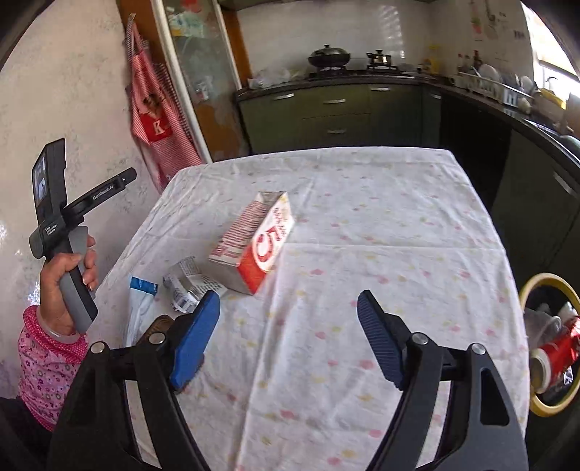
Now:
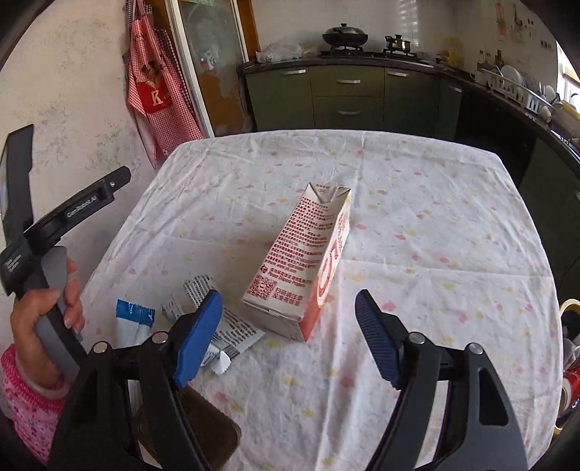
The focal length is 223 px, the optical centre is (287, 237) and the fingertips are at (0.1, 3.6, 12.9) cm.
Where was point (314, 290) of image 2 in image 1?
[250, 251]
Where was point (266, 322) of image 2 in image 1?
[229, 283]
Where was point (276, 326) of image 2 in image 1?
[235, 285]
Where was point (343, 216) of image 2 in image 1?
[281, 210]
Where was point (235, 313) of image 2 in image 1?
[209, 277]
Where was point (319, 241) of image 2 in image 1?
[257, 224]
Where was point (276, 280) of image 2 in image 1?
[227, 246]
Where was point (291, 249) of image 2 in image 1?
[240, 229]
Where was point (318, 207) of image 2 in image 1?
[262, 205]
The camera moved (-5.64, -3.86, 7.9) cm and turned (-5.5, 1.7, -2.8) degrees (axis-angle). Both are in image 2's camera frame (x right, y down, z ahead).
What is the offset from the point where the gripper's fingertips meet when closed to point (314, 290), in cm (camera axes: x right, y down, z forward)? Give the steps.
Same point in image 1: (250, 251)
Lens distortion: small
Corrected for the turn = (250, 251) rotated by (5.5, -1.7, 2.8) degrees = (243, 228)
Disparity in x = 243 - 314 = -71 px
Pixels from centre = 243 - 287 = -44 px
Depth = (focal length · move right - pixels from centre · move ahead) / disparity = (223 · (-5.64) - (-44) · 7.9) / (-71) = (-1257.72 - (-347.6)) / (-71) = -910.12 / (-71) = 12.8 cm
Right of the camera = (x - centre x) · depth / focal length = (314 - 287) · 12.8 / 223 = 1.5 cm
Down from the camera = (y - centre y) · depth / focal length = (290 - 237) · 12.8 / 223 = 3.0 cm
From the fingertips = (right, down, depth) - fingertips = (1.5, 3.0, 12.8) - (0.1, 3.6, 12.9) = (1.4, -0.6, -0.1) cm
Between the fingers? yes
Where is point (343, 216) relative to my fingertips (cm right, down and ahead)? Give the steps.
Same point in image 1: (281, 210)
Lens distortion: small
Corrected for the turn = (281, 210) rotated by (5.5, -1.7, 2.8) degrees = (276, 187)
Disparity in x = 276 - 343 = -67 px
Pixels from centre = 276 - 287 = -11 px
Depth = (focal length · move right - pixels from centre · move ahead) / disparity = (223 · (-5.64) - (-11) · 7.9) / (-67) = (-1257.72 - (-86.9)) / (-67) = -1170.82 / (-67) = 17.5 cm
Right of the camera = (x - centre x) · depth / focal length = (343 - 287) · 17.5 / 223 = 4.4 cm
Down from the camera = (y - centre y) · depth / focal length = (216 - 237) · 17.5 / 223 = -1.6 cm
From the fingertips = (right, down, depth) - fingertips = (4.4, -1.6, 17.5) - (0.1, 3.6, 12.9) = (4.3, -5.2, 4.6) cm
Between the fingers? no
